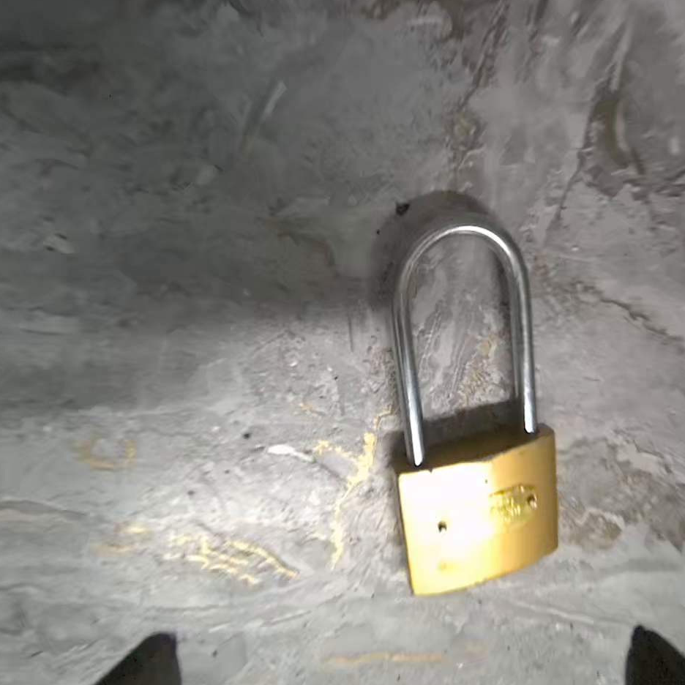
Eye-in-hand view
> In standard image coordinates, is the x value of the brass padlock less than half the image width?
no
> If you stood behind the camera looking the way it points, which hand would be on the side of the brass padlock: left or right?
right
> Which border of the frame, left or right, lies nearest the shackle?
right
> If air were blown at the shackle from the outside inward toward the photo's middle, which way would the shackle be pushed, left or right?
left
